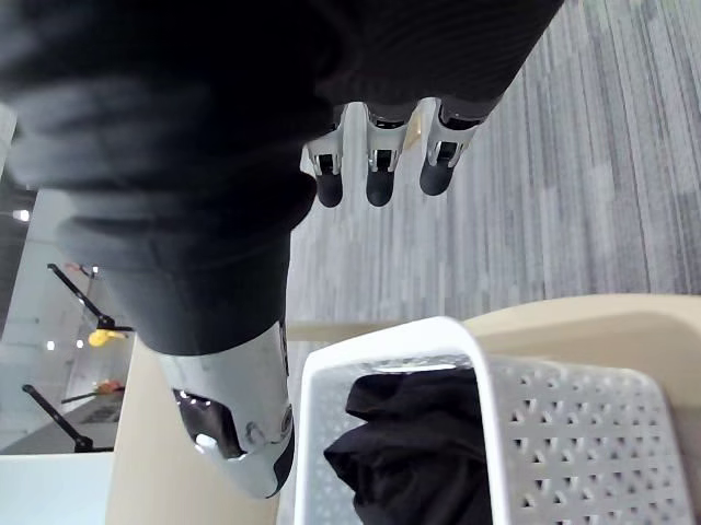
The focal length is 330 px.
how far away is the spot at pixel (524, 491) from the camera in this shot around 11.9 centimeters
Tell me the distance between the camera and the spot at pixel (677, 115). around 52.2 centimeters
whether the spot at pixel (259, 271) is farther from the viewer than the spot at pixel (570, 61)
Reply YES or NO. NO
Say whether the spot at pixel (365, 480) is located less than 10 centimeters from the camera that shot this. Reply YES or NO. NO
In this image, is the spot at pixel (573, 90) over 200 centimeters away from the camera? Reply YES or NO. NO
